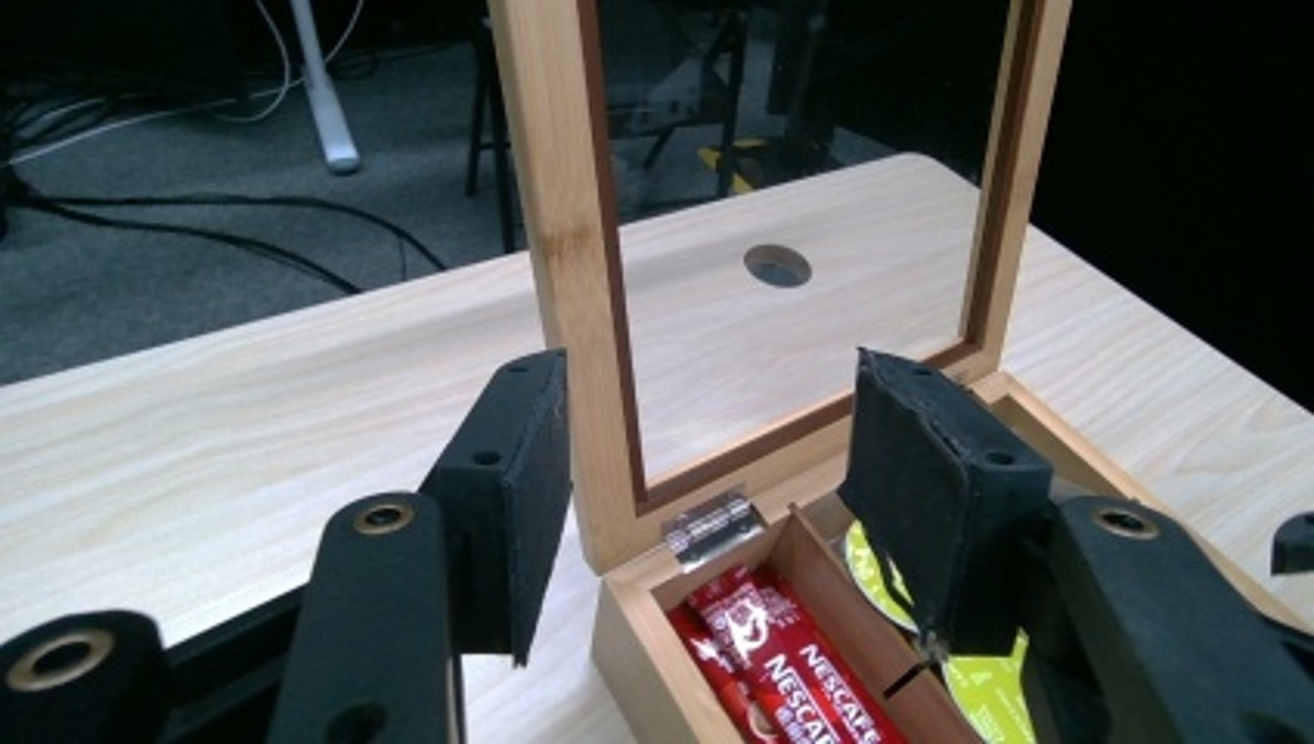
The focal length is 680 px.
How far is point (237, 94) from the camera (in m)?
1.498
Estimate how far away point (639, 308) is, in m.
0.210
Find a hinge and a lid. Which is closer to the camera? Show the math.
Hinge: at (717, 522), depth ~ 25.4 cm
Lid: at (714, 302), depth ~ 22.8 cm
Compare the depths: 22.8 < 25.4
Closer to the camera: lid
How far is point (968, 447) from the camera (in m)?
0.077
